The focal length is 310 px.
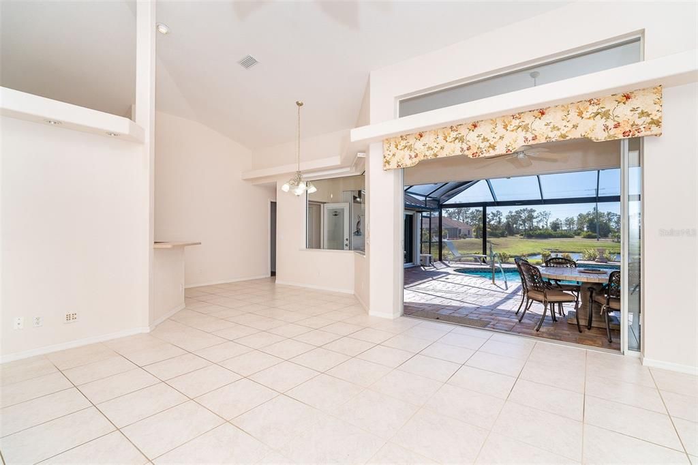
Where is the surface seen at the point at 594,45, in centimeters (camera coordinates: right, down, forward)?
(237, -180, 296)

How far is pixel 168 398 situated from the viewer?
2.18 m

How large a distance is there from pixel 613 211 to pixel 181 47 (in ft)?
20.3

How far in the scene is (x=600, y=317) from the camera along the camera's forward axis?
425 cm

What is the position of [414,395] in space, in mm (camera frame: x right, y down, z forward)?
(477, 1179, 2227)

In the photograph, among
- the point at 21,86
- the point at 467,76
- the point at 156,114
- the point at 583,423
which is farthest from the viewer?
the point at 156,114

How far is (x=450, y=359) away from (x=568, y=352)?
4.04ft

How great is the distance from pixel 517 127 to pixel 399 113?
158 centimetres

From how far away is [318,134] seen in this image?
659 centimetres

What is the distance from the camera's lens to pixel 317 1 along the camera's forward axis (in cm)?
348

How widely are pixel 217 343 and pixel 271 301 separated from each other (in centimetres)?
213

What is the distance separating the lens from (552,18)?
10.1 feet

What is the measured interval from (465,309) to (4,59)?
25.2ft

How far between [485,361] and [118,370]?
10.7ft

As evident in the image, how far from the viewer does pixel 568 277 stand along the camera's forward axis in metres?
3.94

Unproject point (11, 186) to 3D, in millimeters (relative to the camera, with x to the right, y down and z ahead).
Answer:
(-3175, -433, 2893)

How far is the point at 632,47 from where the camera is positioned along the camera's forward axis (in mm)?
2859

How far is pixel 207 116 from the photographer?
6.51 meters

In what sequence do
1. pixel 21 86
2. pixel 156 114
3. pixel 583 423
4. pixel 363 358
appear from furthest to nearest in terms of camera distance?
1. pixel 156 114
2. pixel 21 86
3. pixel 363 358
4. pixel 583 423

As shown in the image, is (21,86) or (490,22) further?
(21,86)

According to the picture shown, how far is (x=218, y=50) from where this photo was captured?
14.7 feet

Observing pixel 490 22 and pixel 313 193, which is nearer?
pixel 490 22

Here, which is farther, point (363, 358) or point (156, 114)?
point (156, 114)
